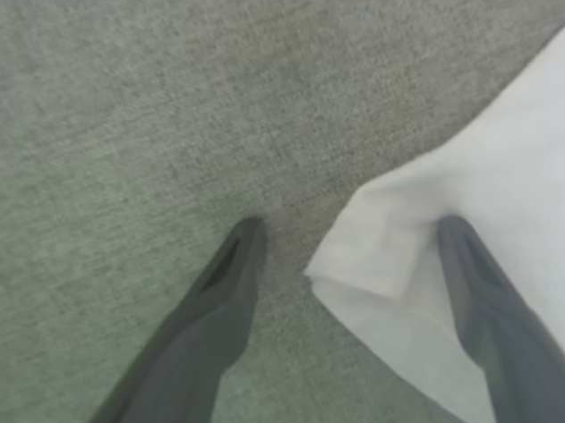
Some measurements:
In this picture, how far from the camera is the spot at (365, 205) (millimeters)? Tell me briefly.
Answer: The spot at (365, 205) sits 93 millimetres from the camera.
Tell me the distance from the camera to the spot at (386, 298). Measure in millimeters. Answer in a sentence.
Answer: As far as I can tell, the spot at (386, 298) is 96 millimetres from the camera.
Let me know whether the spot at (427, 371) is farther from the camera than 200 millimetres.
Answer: no
